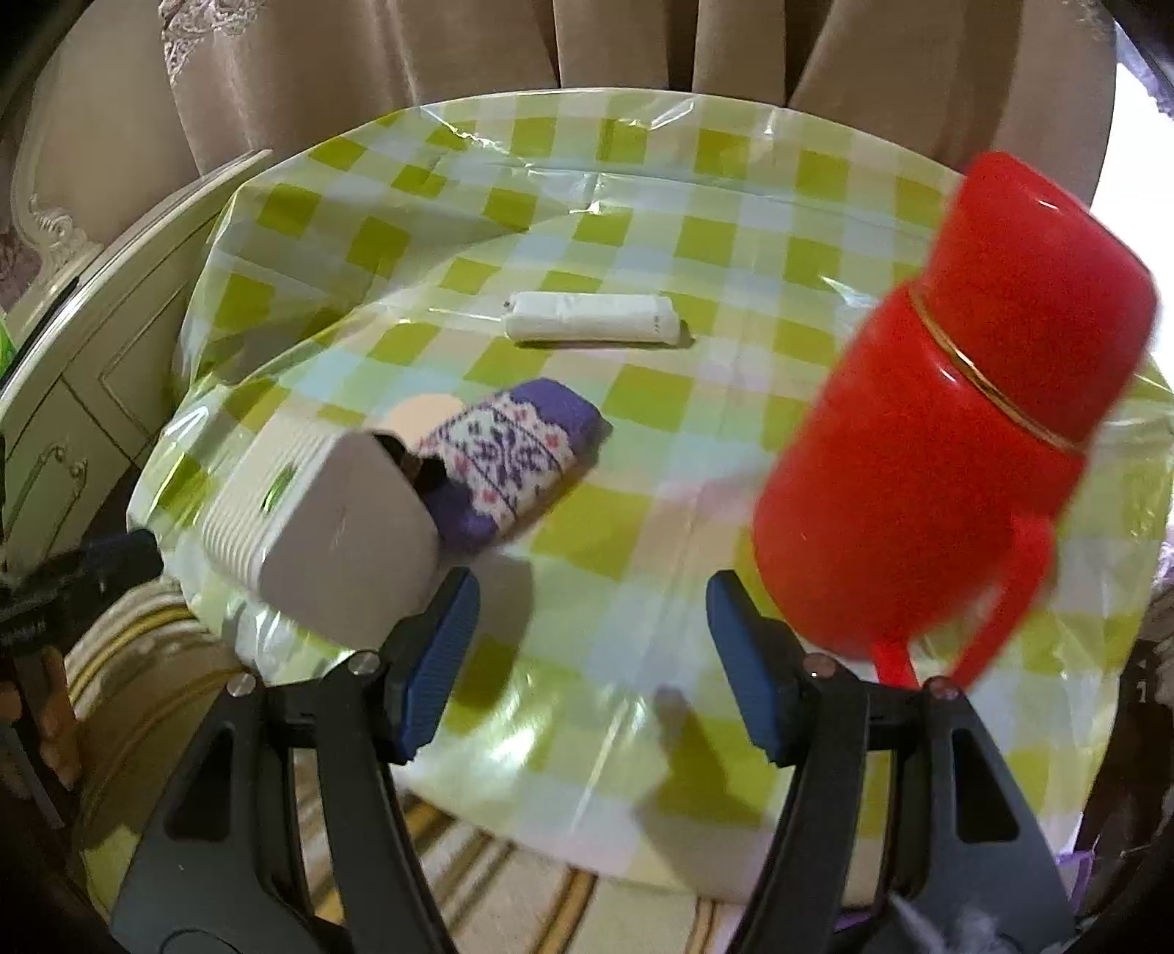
> How long is the small white rolled packet, as best you can tell in centimeters? Just the number.
13.8
> Estimate depth: the small white rolled packet. Answer in centimeters. Just the number.
33.4
> Determine the physical width of the small white rolled packet. Answer in centimeters. Just the number.
4.2
> please estimate depth for the purple-and-white patterned knitted sock
Answer in centimeters. Just the number.
25.4
